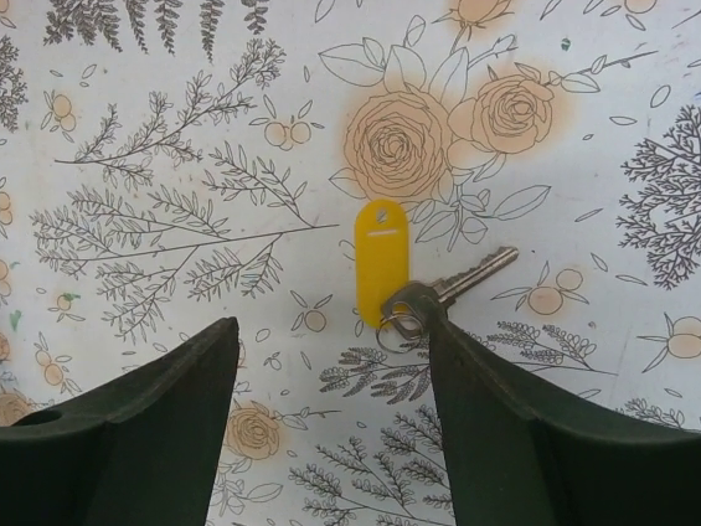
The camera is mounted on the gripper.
Query: What distance is the surface at [232, 246] from the camera at, in mm? Roughly is fine.
Result: about 206 millimetres
Query: Which is at a greater distance from the camera, the surface at [24, 211] or the surface at [649, 302]?
Result: the surface at [24, 211]
Query: how far the surface at [153, 339] from the surface at [423, 96]
Use mm. Roughly is fine.
Result: about 161 millimetres
Query: Distance from camera to the surface at [423, 96]: does it exceed 90 millimetres?
Result: yes
